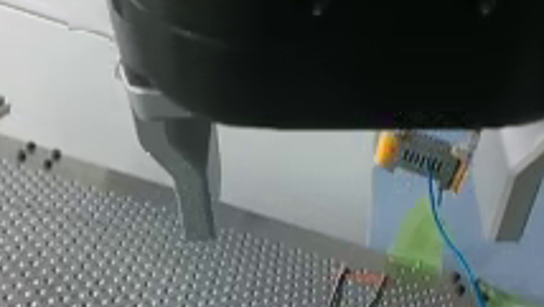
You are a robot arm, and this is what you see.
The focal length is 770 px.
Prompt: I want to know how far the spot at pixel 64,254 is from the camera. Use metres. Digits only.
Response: 0.723

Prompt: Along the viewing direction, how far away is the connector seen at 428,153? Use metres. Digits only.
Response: 0.525

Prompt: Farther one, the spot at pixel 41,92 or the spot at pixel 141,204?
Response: spot at pixel 41,92

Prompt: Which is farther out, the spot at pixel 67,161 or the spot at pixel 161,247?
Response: spot at pixel 67,161

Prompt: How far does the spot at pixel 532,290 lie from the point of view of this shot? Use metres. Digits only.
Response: 1.017

